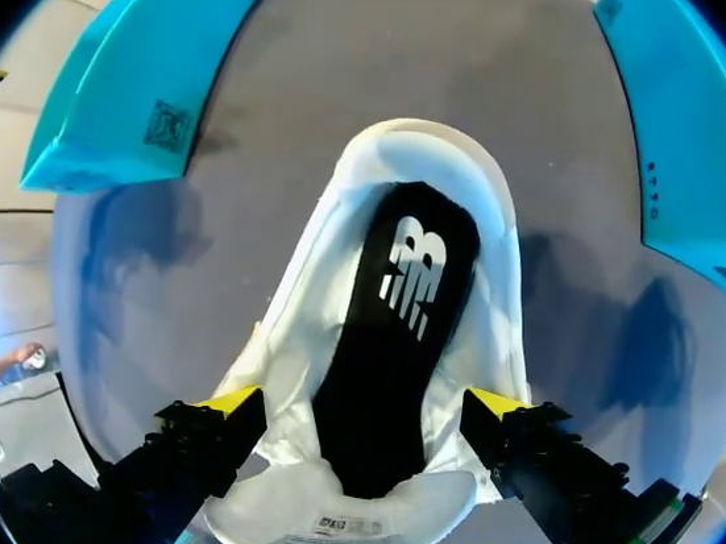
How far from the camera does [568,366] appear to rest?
15.9 cm

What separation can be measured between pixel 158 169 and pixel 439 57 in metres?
0.256

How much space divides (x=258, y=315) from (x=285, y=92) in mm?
187

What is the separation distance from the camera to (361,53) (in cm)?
17.8

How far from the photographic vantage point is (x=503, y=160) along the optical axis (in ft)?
0.536

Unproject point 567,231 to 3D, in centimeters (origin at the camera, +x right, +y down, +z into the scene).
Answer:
(14.4, -3.2, 15.6)

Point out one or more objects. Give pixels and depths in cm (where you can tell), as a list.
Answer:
- tongue (334,538)
- black insole (397,343): 13.7 cm
- shoe (299,315): 11.1 cm

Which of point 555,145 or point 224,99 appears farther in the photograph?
point 224,99

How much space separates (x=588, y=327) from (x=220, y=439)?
0.231 metres

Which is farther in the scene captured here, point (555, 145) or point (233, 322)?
point (233, 322)

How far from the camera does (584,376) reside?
0.155 meters

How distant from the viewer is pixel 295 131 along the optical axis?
0.192 meters

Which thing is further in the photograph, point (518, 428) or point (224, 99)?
point (224, 99)

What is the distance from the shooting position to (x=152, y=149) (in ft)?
0.547

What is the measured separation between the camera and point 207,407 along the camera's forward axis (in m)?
0.073

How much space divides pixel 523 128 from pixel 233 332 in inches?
10.97

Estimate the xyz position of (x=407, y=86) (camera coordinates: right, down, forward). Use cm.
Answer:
(3.3, -14.1, 17.3)

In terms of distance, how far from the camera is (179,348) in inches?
8.96
